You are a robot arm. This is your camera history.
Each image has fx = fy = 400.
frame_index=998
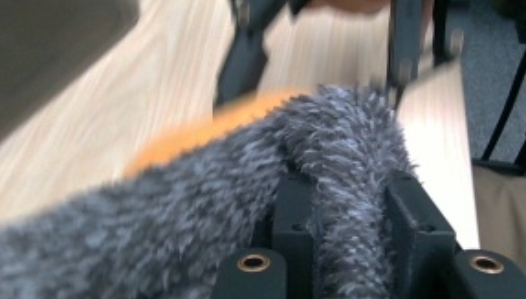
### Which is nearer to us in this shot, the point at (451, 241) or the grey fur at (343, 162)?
The point at (451, 241).

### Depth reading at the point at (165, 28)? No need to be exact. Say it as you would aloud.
Three hundred thirty-two millimetres.

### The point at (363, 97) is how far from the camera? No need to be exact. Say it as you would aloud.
One hundred nine millimetres.

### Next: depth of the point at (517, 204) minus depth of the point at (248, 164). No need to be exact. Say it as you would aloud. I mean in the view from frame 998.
Two hundred thirty-eight millimetres.

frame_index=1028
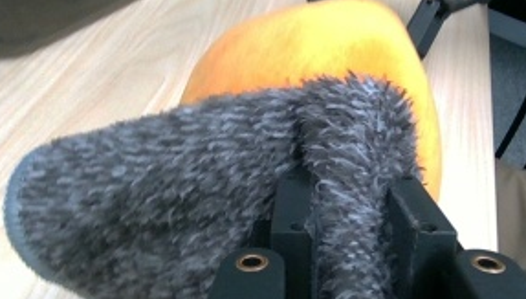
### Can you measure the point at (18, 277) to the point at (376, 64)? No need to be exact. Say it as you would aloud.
One hundred eighty-eight millimetres.

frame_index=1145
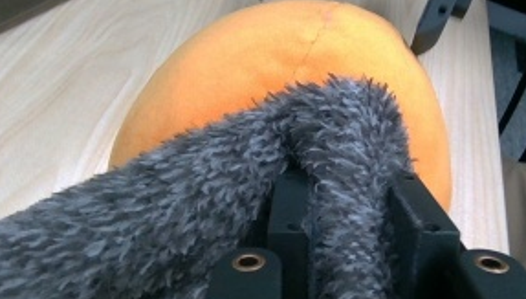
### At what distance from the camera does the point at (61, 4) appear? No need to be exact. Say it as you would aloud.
Two hundred seventy-six millimetres.

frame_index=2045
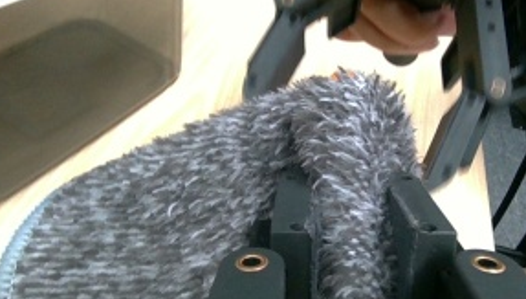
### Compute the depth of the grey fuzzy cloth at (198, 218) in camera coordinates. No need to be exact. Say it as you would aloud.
One hundred six millimetres.

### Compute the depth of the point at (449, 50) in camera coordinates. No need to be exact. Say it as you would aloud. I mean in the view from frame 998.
One hundred forty-four millimetres.

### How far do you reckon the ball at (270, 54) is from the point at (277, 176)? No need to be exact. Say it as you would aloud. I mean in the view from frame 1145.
Thirty-eight millimetres.

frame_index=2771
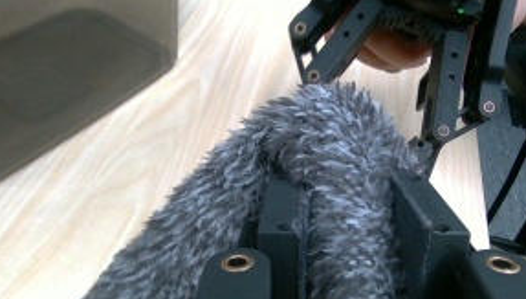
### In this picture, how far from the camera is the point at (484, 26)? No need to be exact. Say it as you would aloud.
One hundred sixty-nine millimetres.

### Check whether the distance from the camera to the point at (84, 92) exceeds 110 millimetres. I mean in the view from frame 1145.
Yep.

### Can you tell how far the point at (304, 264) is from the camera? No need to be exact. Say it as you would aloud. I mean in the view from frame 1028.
Seventy-three millimetres.

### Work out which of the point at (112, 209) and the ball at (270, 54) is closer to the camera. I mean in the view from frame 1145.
The point at (112, 209).

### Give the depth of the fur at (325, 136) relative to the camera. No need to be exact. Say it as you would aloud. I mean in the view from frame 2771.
One hundred four millimetres.

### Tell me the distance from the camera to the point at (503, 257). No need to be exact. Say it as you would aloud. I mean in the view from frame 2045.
Sixty-seven millimetres.

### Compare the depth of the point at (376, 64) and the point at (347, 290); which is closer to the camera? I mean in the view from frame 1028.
The point at (347, 290).

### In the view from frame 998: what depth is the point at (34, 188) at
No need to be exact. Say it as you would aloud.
Two hundred fifty-six millimetres.

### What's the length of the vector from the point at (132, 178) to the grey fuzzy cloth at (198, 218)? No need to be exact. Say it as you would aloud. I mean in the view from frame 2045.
Twenty-one millimetres.

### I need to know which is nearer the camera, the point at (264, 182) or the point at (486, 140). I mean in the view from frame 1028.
The point at (264, 182).

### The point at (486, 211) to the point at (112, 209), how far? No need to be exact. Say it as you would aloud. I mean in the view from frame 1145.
One hundred ninety-nine millimetres.

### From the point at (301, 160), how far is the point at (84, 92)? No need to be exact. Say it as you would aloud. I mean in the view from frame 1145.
One hundred eighty-one millimetres.

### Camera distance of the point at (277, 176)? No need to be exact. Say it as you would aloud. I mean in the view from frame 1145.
Ninety-four millimetres.

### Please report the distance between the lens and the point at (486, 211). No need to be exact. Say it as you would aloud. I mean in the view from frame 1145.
Two hundred seven millimetres.

